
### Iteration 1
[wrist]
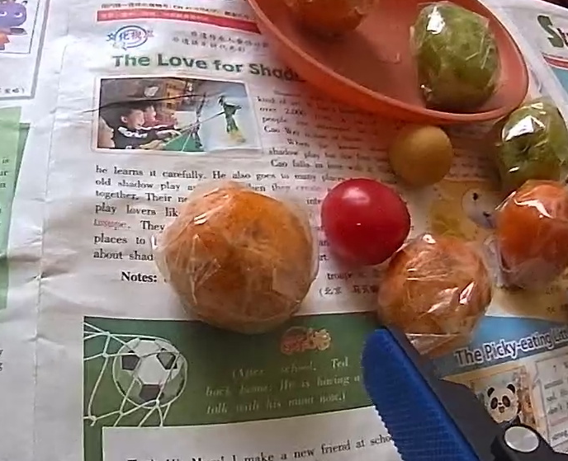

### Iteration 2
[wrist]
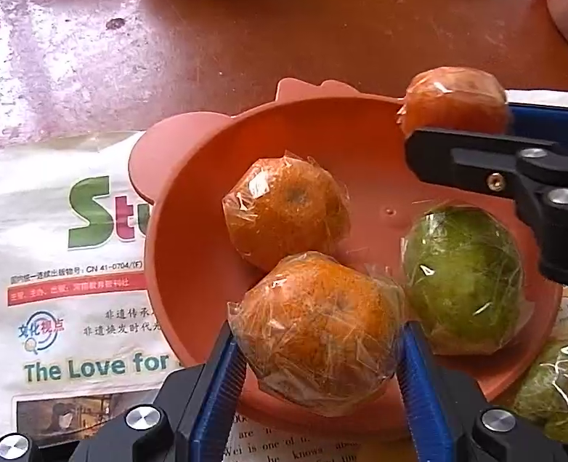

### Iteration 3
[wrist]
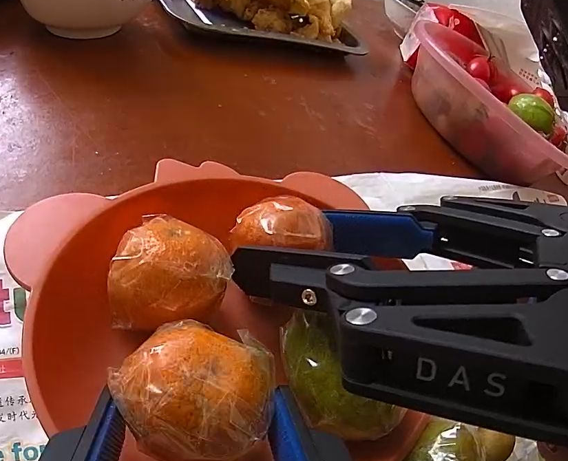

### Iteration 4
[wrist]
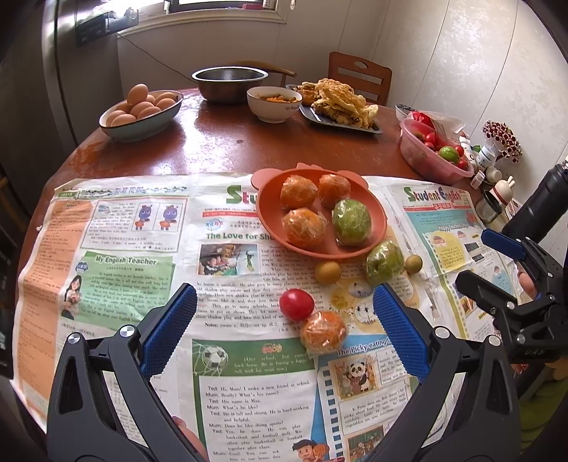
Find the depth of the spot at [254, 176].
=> Estimated at 26.1 centimetres.
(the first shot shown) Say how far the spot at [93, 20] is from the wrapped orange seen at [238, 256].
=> Looks like 14.1 centimetres.
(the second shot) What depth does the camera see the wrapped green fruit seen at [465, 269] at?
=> I'd say 13.5 centimetres.
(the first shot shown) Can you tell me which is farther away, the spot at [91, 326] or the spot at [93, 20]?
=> The spot at [93, 20] sits farther back.
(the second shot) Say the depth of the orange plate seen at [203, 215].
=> 15.9 centimetres, roughly.
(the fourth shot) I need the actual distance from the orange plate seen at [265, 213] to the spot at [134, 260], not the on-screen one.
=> Approximately 15.2 centimetres.
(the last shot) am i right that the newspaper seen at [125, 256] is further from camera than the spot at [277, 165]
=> Nope.
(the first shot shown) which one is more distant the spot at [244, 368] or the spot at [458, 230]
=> The spot at [458, 230], by depth.
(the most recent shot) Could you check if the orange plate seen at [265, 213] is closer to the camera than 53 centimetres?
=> Yep.
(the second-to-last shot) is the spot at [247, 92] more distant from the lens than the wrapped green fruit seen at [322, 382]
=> Yep.
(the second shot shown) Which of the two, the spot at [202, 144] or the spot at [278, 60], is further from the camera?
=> The spot at [278, 60], it's more distant.
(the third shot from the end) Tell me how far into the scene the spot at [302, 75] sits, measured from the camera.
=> It's roughly 23.1 centimetres from the lens.
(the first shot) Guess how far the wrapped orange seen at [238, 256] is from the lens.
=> That's 13.0 centimetres.
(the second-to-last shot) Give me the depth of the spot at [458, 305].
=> I'd estimate 8.9 centimetres.
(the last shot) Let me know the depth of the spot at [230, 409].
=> The camera is 12.7 centimetres from the spot at [230, 409].
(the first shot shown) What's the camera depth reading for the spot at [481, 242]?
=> 20.6 centimetres from the camera.
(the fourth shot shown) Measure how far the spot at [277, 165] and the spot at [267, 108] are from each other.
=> Roughly 14.0 centimetres in a straight line.
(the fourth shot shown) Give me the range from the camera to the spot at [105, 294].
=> I'd say 15.9 centimetres.
